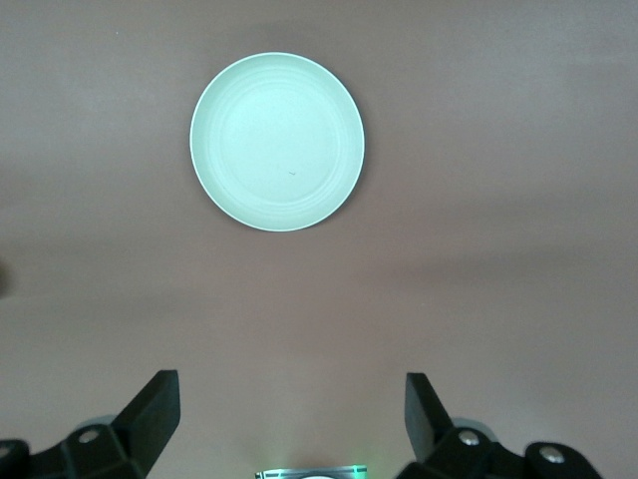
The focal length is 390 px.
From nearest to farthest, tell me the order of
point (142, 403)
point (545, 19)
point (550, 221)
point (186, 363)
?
point (142, 403) < point (545, 19) < point (550, 221) < point (186, 363)

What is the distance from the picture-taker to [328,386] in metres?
0.621

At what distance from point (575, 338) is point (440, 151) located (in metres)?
0.370

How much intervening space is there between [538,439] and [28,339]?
851mm

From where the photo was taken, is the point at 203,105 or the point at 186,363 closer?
the point at 203,105

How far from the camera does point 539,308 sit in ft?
1.914

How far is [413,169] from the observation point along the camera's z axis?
1.737 ft

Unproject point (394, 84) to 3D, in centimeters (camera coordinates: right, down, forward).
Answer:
(9.5, -20.4, 50.1)

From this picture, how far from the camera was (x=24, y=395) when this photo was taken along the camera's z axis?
2.060 ft

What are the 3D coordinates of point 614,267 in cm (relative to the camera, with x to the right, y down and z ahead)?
(43.4, 4.0, 56.6)

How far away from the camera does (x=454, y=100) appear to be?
1.658 feet

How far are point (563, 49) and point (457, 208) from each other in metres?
0.238

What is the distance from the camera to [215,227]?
55.3 centimetres

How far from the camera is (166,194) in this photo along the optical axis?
1.774 ft

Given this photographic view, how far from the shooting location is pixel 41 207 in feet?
1.791

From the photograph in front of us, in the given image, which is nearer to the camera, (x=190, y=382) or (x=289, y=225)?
(x=289, y=225)

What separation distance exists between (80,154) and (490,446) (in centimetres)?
59.4

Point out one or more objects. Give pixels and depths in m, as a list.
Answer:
- green plate (277, 143): 0.519 m
